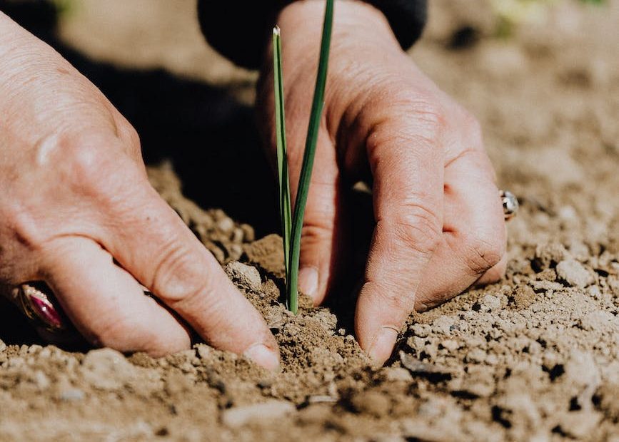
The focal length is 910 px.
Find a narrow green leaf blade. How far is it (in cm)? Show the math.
Pixel: (281, 148)
Edge pixels: (275, 28), (288, 279)
Apparent span = √((288 − 275)² + (279 − 28)²) = 251 px
Real span ≈ 8.2 cm
Depth = focal length × real span ÷ apparent span = 910 × 8.2 ÷ 251 = 29.7 cm
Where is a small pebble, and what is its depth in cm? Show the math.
Pixel: (257, 413)
Edge pixels: (221, 419), (294, 406)
Apparent span = √((294 − 221)² + (419 − 406)²) = 74 px
Real span ≈ 2.1 cm
Depth = focal length × real span ÷ apparent span = 910 × 2.1 ÷ 74 = 25.8 cm
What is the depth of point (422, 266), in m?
0.306
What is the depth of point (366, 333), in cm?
29.7
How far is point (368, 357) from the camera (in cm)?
29.4
